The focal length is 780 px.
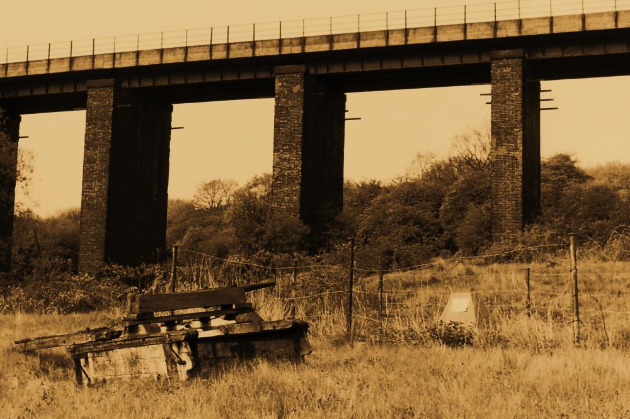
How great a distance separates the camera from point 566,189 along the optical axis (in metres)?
40.7

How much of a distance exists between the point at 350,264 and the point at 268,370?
436 centimetres

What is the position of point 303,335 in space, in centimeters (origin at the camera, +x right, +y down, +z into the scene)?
(-13, 147, 909)

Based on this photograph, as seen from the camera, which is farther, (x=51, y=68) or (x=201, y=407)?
(x=51, y=68)

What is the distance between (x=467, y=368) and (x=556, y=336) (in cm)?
287

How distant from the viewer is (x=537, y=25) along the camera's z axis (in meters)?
26.1

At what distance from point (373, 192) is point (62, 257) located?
15283 millimetres

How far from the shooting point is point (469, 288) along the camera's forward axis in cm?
1667

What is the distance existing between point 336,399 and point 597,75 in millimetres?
24663

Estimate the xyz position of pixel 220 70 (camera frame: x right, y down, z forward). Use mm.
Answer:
(-3685, -5399, 30250)

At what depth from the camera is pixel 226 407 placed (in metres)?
6.95

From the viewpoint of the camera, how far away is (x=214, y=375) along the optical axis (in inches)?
341

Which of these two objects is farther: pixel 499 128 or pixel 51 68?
pixel 51 68

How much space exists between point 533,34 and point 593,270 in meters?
9.99

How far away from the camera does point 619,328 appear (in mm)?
11789

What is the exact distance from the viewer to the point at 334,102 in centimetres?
3175

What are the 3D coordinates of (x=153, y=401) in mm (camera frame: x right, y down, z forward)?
(-1532, 1825, 7379)

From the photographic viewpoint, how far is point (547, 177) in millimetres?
44094

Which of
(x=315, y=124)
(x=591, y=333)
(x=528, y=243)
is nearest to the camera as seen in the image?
(x=591, y=333)

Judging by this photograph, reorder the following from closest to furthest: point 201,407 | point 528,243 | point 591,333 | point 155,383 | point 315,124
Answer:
point 201,407, point 155,383, point 591,333, point 528,243, point 315,124

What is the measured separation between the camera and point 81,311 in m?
18.5

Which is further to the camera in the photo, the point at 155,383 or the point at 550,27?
the point at 550,27

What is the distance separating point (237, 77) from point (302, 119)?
142 inches
